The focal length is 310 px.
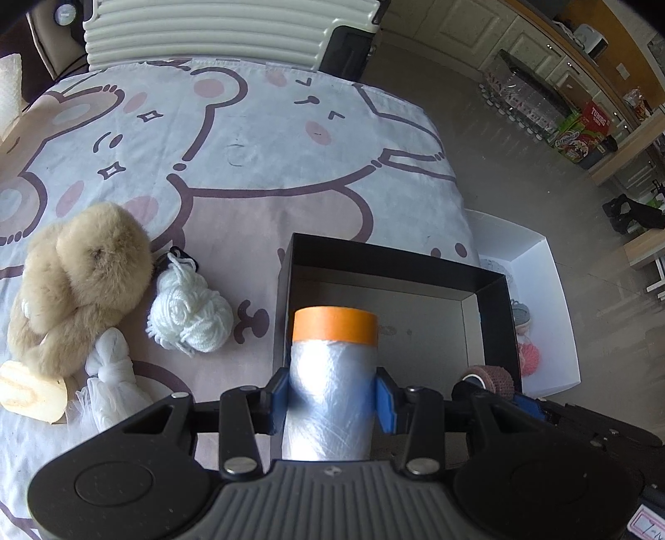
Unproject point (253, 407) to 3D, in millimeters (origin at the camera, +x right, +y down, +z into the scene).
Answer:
(-28, 37, 103)

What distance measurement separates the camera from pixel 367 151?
1.188 ft

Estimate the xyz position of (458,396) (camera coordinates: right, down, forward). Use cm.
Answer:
(8.4, 6.2, 18.8)

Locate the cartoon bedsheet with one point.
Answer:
(249, 137)

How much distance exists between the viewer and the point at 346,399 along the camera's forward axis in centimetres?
12.6

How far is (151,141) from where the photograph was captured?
0.914ft

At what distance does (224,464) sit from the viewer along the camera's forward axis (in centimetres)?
6.0

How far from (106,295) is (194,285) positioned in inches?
2.61

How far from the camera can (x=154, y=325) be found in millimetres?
189

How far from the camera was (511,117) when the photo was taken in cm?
100.9

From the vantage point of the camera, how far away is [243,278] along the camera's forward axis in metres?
0.258

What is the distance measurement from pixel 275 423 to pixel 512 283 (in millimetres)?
636

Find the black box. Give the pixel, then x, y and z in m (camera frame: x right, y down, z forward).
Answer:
(395,260), at (0.051, -0.034, 0.241)

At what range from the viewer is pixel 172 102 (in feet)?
1.008

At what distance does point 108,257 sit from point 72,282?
0.104 ft

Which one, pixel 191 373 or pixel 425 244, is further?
pixel 425 244

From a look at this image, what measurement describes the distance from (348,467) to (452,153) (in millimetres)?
864

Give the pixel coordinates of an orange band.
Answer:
(335,327)

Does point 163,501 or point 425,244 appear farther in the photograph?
point 425,244

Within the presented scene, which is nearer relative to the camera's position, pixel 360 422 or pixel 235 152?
pixel 360 422
